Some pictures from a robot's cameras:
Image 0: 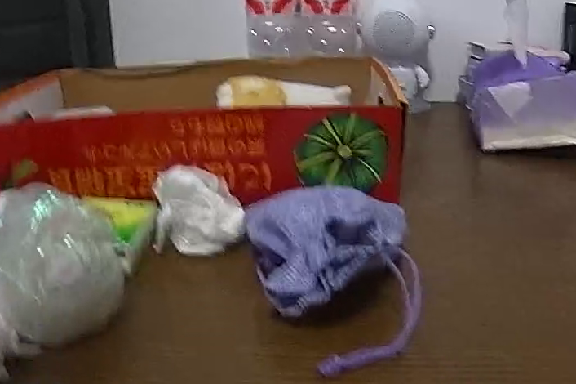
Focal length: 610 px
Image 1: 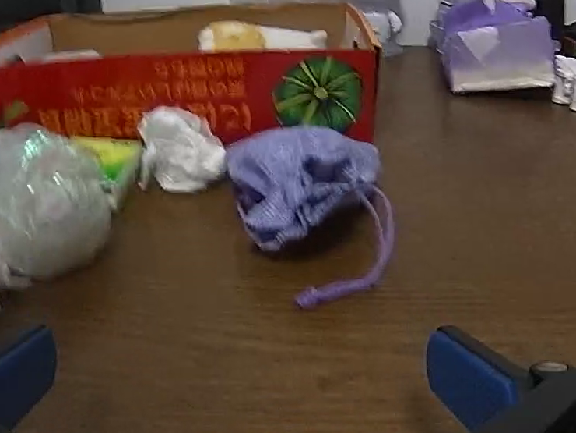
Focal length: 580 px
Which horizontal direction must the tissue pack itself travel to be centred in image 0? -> left
